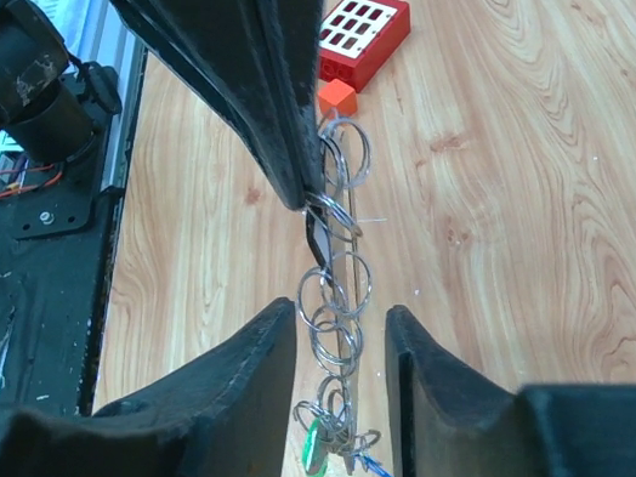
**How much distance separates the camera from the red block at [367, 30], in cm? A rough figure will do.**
48 centimeters

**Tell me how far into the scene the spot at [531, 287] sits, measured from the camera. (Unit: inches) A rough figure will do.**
14 inches

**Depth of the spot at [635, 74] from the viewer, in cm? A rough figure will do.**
44 centimeters

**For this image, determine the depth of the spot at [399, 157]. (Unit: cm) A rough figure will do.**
44 centimeters

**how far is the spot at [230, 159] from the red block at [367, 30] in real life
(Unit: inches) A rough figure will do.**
7 inches

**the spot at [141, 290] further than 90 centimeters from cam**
no

